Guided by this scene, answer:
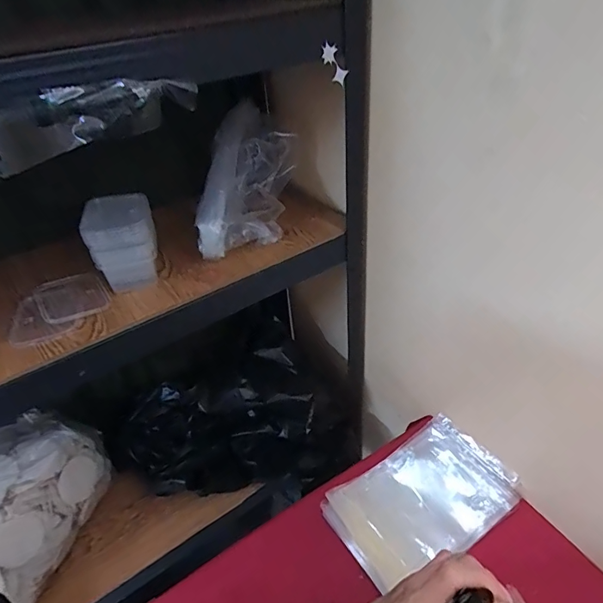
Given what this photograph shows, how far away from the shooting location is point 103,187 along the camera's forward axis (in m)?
0.585

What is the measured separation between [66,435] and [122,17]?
0.676 metres

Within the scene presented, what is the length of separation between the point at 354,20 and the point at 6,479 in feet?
2.798

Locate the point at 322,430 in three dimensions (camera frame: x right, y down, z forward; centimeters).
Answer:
(4.6, 27.6, 92.1)

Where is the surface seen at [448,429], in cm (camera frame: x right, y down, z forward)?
(23.6, 20.5, 69.4)

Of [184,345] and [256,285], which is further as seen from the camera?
[184,345]

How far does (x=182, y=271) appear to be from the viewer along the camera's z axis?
63.1 centimetres

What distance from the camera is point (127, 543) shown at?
0.829 m

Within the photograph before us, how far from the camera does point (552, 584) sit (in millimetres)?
544

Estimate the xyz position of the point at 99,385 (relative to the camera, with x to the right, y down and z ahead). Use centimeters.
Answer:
(-41.0, 17.0, 87.4)

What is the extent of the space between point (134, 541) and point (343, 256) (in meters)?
0.677

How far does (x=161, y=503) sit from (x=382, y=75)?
2.835ft

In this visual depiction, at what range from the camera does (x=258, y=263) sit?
2.057 feet

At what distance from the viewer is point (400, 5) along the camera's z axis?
0.491 meters

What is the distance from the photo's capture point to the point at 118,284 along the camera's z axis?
23.48 inches

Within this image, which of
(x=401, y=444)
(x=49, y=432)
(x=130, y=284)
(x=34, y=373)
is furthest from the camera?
(x=49, y=432)

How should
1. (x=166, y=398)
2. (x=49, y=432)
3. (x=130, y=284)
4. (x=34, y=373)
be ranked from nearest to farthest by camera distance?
1. (x=34, y=373)
2. (x=130, y=284)
3. (x=49, y=432)
4. (x=166, y=398)

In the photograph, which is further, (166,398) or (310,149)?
(166,398)

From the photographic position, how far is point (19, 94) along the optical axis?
1.187 ft

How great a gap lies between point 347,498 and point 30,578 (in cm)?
54.9

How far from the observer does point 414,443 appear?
0.688 meters

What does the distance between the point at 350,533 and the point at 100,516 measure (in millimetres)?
551

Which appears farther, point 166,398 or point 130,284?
point 166,398
